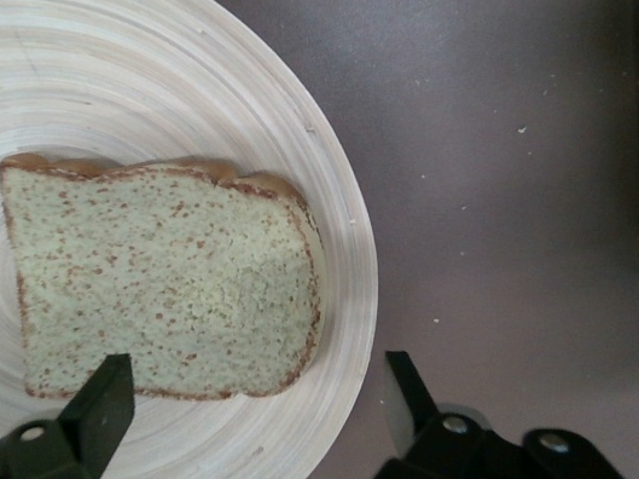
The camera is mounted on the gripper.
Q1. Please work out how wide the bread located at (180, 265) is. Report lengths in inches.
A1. I'd say 5.5 inches.

